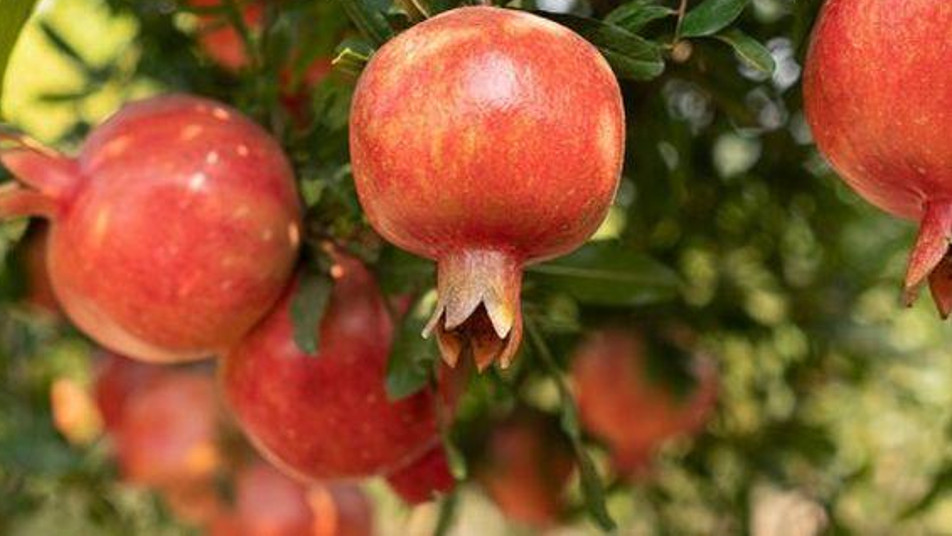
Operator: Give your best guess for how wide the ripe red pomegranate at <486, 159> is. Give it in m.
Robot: 0.077
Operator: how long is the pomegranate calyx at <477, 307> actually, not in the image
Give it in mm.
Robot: 34
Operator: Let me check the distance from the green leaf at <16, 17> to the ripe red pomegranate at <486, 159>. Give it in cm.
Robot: 24.7
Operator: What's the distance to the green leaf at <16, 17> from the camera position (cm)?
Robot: 85.6
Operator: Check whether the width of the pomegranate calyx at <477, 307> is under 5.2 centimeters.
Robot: Yes
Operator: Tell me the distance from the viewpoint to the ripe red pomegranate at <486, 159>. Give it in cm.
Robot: 67.4
